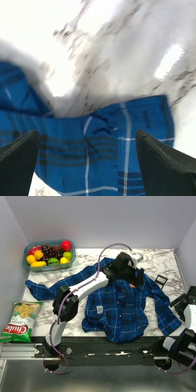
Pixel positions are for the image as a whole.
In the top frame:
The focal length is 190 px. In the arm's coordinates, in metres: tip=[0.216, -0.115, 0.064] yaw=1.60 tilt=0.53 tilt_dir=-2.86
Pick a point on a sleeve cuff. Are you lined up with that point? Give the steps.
Sleeve cuff: pixel (131, 152)
Going straight down, the gripper lands at: (92, 117)
Error right in the picture ~ 0.040 m
Error up in the picture ~ -0.042 m
Picture right, in the arm's axes = (cos(yaw), sin(yaw)) = (cos(1.60), sin(1.60)) = (-0.029, 1.000)
Picture up, in the arm's axes = (-sin(yaw), cos(yaw)) = (-1.000, -0.029)
Move = error right * picture right + error up * picture up = 0.040 * (-0.029, 1.000) + (-0.042) * (-1.000, -0.029) = (0.041, 0.041) m
Target = tip + move = (0.216, -0.115) + (0.041, 0.041) = (0.257, -0.074) m
Length of the move = sqrt(0.041**2 + 0.041**2) = 0.058 m
Lined up (within 0.02 m)? 0.058 >= 0.02, so no
